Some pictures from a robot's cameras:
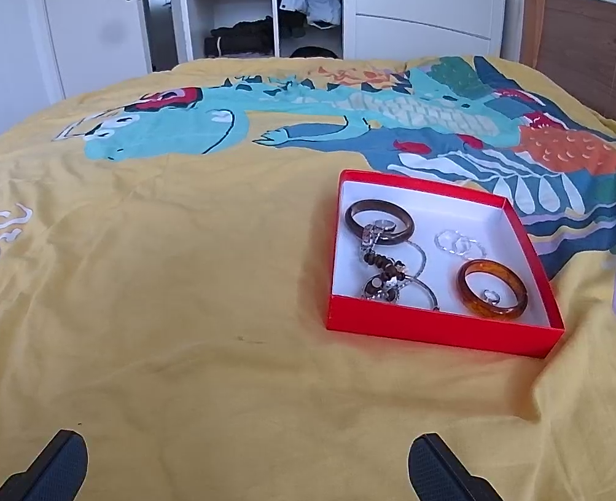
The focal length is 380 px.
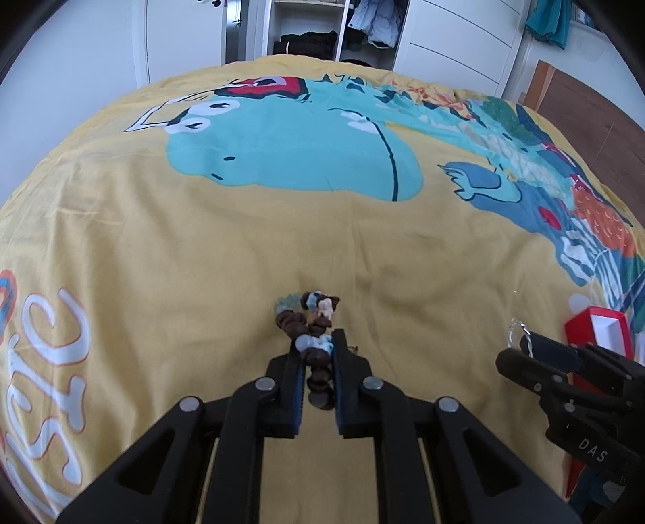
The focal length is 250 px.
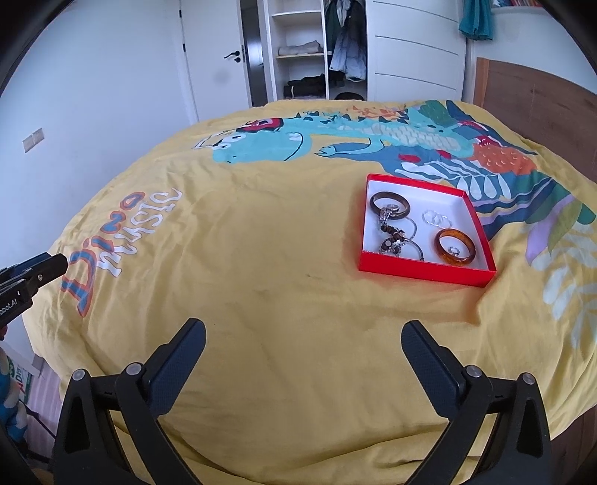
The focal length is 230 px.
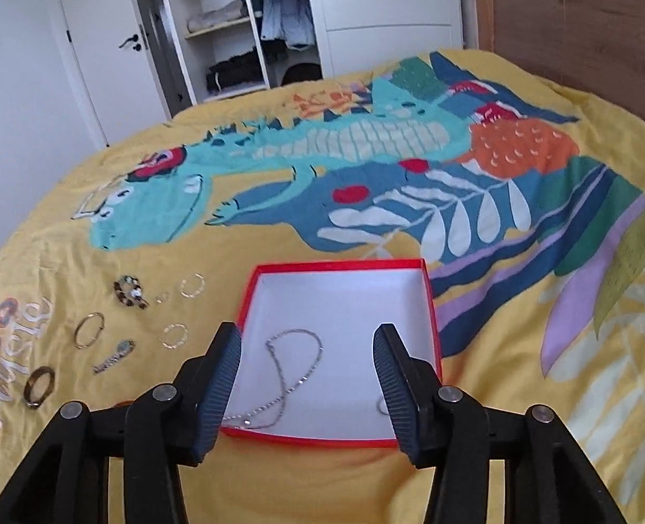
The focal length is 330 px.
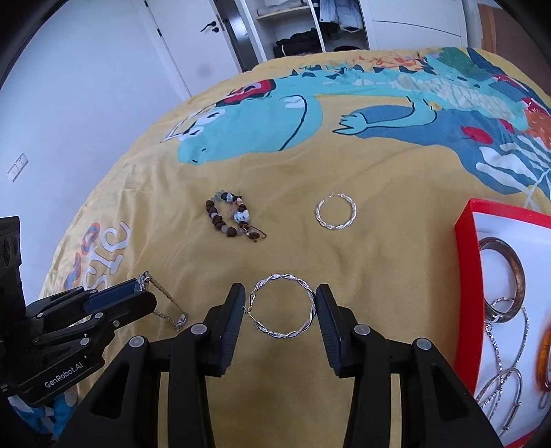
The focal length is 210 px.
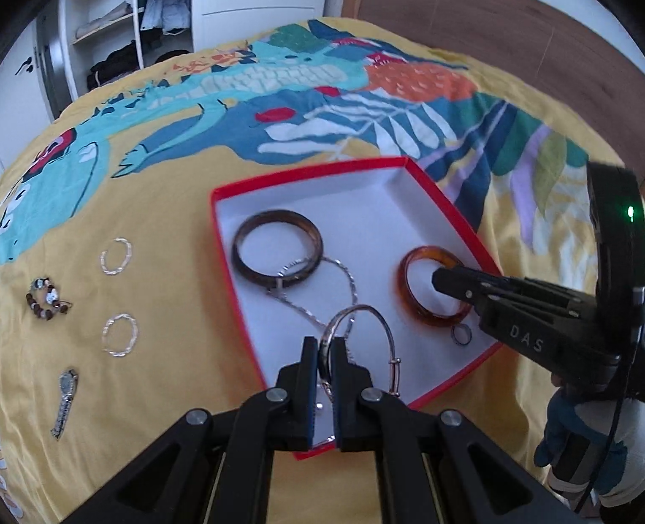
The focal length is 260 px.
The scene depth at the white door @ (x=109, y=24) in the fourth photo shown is 1270 millimeters.
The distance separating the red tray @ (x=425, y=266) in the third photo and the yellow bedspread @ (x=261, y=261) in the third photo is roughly 223 millimeters.
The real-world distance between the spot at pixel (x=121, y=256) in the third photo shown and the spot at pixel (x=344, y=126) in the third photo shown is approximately 779 millimeters.
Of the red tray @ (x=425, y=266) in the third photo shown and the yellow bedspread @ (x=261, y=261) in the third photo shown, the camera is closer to the red tray.
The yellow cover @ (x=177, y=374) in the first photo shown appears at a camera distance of 246 millimeters.
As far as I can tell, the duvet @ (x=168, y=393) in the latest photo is 142 millimeters from the camera.
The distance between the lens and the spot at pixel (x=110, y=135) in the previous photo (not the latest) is 1115 millimeters.
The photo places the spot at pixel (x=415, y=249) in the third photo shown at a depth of 321 millimeters.
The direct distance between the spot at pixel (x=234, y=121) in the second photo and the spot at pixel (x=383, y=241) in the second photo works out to 267 millimeters.
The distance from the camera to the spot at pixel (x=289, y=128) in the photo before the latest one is 316 millimeters.
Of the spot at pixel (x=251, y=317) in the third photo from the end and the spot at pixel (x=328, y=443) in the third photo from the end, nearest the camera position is the spot at pixel (x=328, y=443) in the third photo from the end.
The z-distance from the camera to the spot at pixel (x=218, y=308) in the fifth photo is 94 millimeters.
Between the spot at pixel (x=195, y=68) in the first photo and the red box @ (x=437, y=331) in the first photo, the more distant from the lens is the spot at pixel (x=195, y=68) in the first photo.
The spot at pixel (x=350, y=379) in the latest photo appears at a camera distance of 83 millimeters.
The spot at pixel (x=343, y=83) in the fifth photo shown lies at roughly 397 millimeters from the camera.
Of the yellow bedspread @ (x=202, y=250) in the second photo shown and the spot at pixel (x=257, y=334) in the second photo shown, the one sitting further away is the yellow bedspread @ (x=202, y=250) in the second photo shown.
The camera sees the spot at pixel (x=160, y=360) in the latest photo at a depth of 155 millimeters.
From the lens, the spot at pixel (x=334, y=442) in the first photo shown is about 210 millimeters away.
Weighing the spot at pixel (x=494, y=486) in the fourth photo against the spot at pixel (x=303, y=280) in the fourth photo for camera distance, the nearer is the spot at pixel (x=494, y=486) in the fourth photo.
